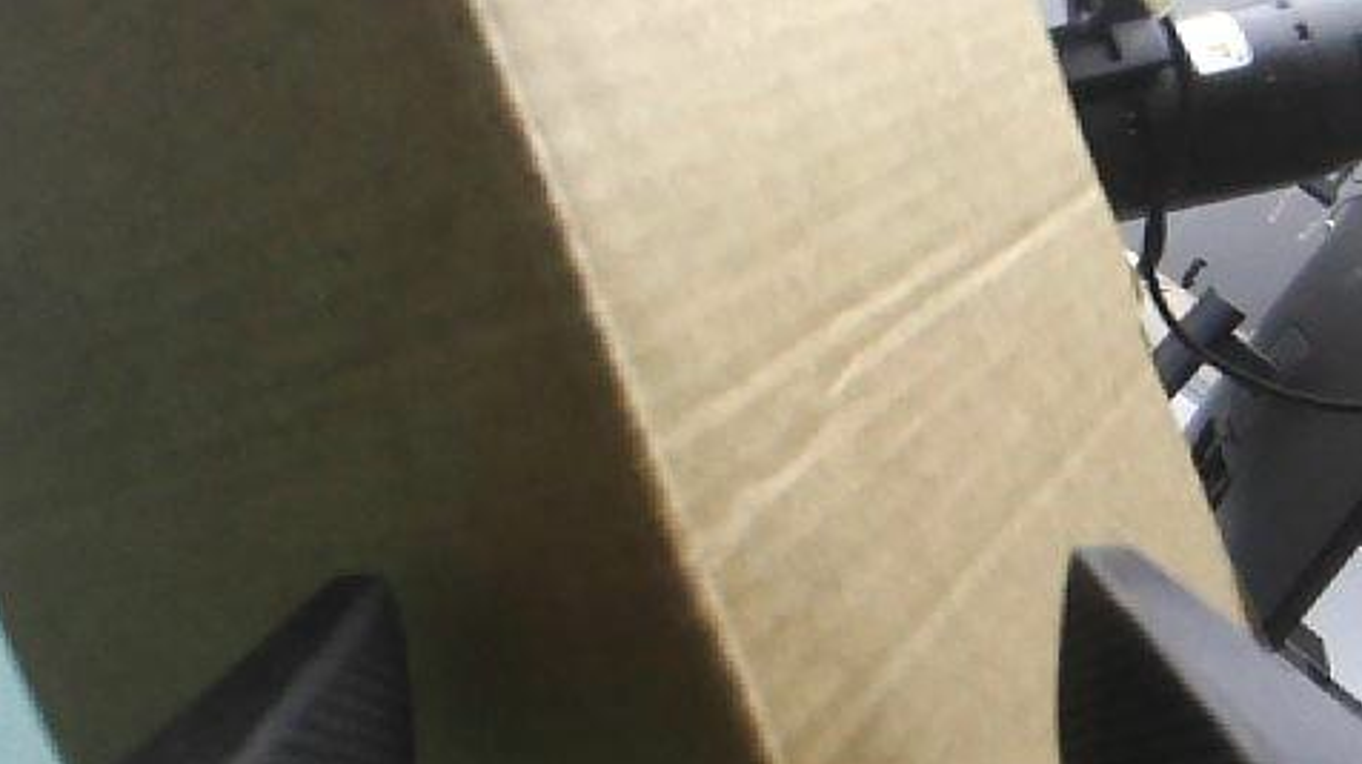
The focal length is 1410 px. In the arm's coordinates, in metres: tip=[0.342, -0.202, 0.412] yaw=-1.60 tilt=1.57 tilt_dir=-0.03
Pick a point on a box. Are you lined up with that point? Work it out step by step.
Box: pixel (530, 250)
Going straight down, the gripper lands at: (656, 762)
Gap right in the picture ≈ -0.033 m
Gap up in the picture ≈ 0.004 m
Picture right, in the arm's axes = (cos(yaw), sin(yaw)) = (cos(-1.60), sin(-1.60)) = (-0.029, -1.000)
Picture up, in the arm's axes = (-sin(yaw), cos(yaw)) = (1.000, -0.029)
Move = gap right * picture right + gap up * picture up = -0.033 * (-0.029, -1.000) + 0.004 * (1.000, -0.029) = (0.005, 0.033) m
Goal = tip + move = (0.342, -0.202) + (0.005, 0.033) = (0.347, -0.169) m
Distance to move = sqrt(0.005^2 + 0.033^2) = 0.033 m
Lined up (within 0.02 m)? 0.033 >= 0.02, so no
